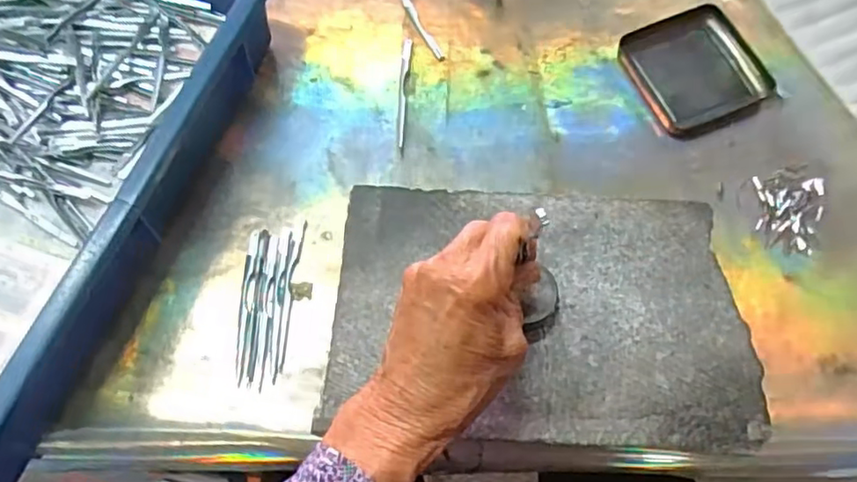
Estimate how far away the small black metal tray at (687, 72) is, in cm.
49.2
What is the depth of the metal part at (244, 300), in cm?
40.8
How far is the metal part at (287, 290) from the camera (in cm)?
41.3
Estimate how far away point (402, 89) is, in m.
0.48
